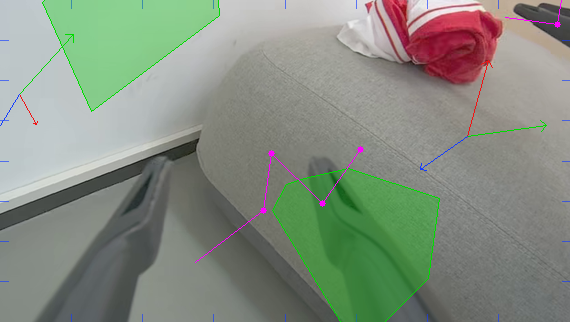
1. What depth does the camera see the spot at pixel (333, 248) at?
The camera is 91 millimetres from the spot at pixel (333, 248).
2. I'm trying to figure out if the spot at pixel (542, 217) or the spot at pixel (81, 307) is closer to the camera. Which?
Looks like the spot at pixel (81, 307).
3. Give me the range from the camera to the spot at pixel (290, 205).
The camera is 451 millimetres from the spot at pixel (290, 205).
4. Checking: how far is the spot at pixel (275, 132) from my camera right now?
Somewhere near 434 millimetres.
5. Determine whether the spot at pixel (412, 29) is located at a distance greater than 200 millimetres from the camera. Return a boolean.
true
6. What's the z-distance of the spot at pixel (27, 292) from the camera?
Roughly 417 millimetres from the viewpoint.
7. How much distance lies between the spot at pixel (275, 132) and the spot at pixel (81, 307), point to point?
That's roughly 382 millimetres.
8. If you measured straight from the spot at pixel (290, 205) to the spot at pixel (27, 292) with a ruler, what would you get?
380 millimetres
